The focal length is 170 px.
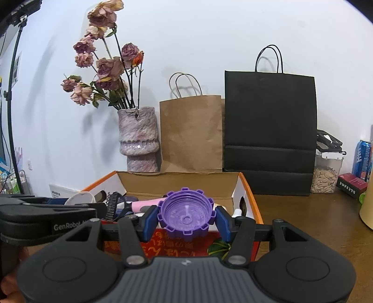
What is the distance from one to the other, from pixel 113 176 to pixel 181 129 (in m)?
0.242

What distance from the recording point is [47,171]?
94.7 cm

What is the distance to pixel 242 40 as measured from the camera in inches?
16.79

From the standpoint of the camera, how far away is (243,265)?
0.173 feet

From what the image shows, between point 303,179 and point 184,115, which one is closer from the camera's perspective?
point 303,179

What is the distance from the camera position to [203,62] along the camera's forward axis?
49.1 cm

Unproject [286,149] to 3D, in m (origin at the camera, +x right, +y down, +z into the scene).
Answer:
(0.253, -0.050, 0.390)

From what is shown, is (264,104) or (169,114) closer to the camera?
(264,104)

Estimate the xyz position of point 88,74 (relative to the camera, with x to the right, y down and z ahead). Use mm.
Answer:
(-467, -442, 630)

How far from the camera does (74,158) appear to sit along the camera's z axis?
800 millimetres

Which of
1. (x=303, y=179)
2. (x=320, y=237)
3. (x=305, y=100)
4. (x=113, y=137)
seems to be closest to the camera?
(x=320, y=237)

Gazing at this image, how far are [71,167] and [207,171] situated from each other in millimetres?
793

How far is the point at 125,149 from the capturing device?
0.516 m

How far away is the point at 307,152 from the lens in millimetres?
371

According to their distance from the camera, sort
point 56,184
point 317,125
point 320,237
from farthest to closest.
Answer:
point 56,184
point 317,125
point 320,237

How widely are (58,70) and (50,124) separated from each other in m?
0.340

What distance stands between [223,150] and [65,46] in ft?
3.445

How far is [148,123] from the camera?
510 millimetres

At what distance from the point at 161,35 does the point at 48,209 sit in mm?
660

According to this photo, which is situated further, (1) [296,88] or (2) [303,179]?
(2) [303,179]

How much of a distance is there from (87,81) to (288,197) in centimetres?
91.4

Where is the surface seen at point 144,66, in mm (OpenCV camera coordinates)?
(-159, -381, 548)

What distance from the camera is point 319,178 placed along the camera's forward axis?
0.385m
